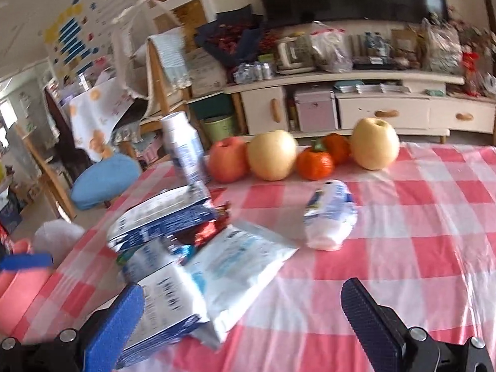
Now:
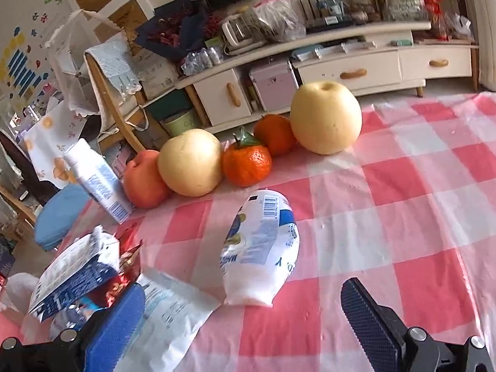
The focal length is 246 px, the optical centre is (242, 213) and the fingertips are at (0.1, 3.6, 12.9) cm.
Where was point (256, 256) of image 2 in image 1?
[332, 216]
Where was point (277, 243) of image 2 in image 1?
[344, 211]
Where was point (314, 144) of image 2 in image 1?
[364, 160]
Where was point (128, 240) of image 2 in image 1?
[216, 200]
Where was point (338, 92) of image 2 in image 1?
[388, 129]
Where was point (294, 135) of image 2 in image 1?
[350, 151]
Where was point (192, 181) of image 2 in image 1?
[275, 167]
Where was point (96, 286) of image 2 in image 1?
[190, 227]
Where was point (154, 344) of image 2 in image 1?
[252, 267]
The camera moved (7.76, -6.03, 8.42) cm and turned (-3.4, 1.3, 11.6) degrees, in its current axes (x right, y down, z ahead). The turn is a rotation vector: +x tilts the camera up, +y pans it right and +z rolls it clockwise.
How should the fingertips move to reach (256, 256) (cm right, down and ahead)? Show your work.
Same point in image 1: (332, 216)
Lens distortion: small
With the camera's turn undone = (332, 216) rotated by (3.4, -1.3, -11.6) degrees = (323, 184)
Parallax in y = 184 - 256 = -72 px
Pixels from centre = 184 - 213 = -29 px
Depth = (focal length · move down - pixels from centre · move ahead) / parallax = (246 · (-6.03) - (-29) · 8.42) / (-72) = (-1483.38 - (-244.18)) / (-72) = -1239.2 / (-72) = 17.2 cm
Right of the camera = (x - centre x) · depth / focal length = (256 - 242) · 17.2 / 246 = 1.0 cm
Down from the camera = (y - centre y) · depth / focal length = (256 - 213) · 17.2 / 246 = 3.0 cm
Offset = (right, down, depth) - fingertips = (1.0, 3.0, 17.2) - (0.1, 3.6, 12.9) = (0.9, -0.6, 4.3) cm
If I closed now, would that point be between the fingertips? no
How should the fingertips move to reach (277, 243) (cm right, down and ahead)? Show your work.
Same point in image 1: (344, 211)
Lens distortion: small
With the camera's turn undone = (344, 211) rotated by (3.4, -1.3, -11.6) degrees = (334, 177)
Parallax in y = 177 - 243 = -66 px
Pixels from centre = 177 - 213 = -36 px
Depth = (focal length · move down - pixels from centre · move ahead) / parallax = (246 · (-6.03) - (-36) · 8.42) / (-66) = (-1483.38 - (-303.12)) / (-66) = -1180.26 / (-66) = 17.9 cm
Right of the camera = (x - centre x) · depth / focal length = (277 - 242) · 17.9 / 246 = 2.5 cm
Down from the camera = (y - centre y) · depth / focal length = (243 - 213) · 17.9 / 246 = 2.2 cm
Offset = (right, down, depth) - fingertips = (2.5, 2.2, 17.9) - (0.1, 3.6, 12.9) = (2.4, -1.4, 5.0) cm
If I closed now, would that point be between the fingertips? no
